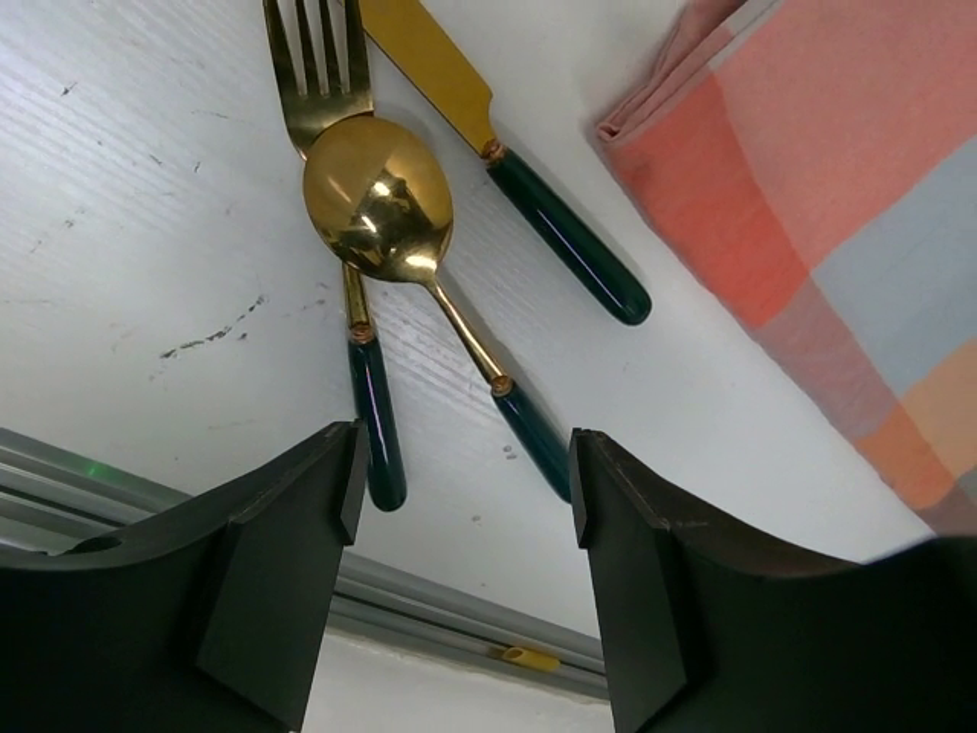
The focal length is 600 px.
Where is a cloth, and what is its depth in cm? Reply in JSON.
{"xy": [791, 145], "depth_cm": 18.8}
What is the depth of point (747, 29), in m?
0.156
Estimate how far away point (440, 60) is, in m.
0.158
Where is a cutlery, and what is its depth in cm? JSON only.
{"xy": [313, 107], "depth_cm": 15.8}
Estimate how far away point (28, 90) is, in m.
0.144
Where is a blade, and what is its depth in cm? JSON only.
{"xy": [402, 26], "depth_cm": 15.2}
